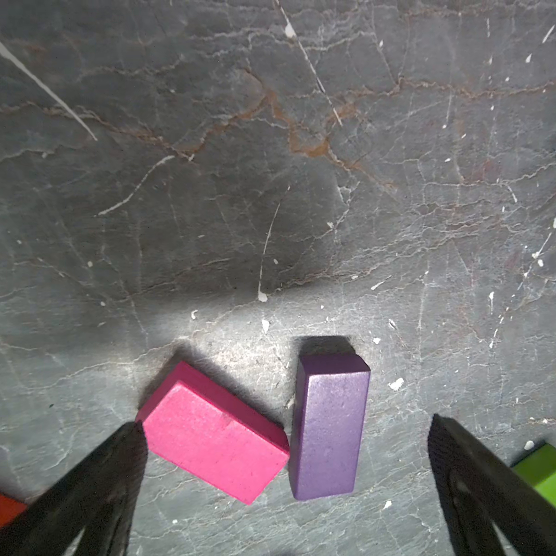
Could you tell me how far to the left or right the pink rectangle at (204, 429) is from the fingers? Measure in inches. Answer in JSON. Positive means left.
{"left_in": 1.3}

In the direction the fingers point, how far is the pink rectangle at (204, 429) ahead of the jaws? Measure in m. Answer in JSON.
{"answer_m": 0.019}

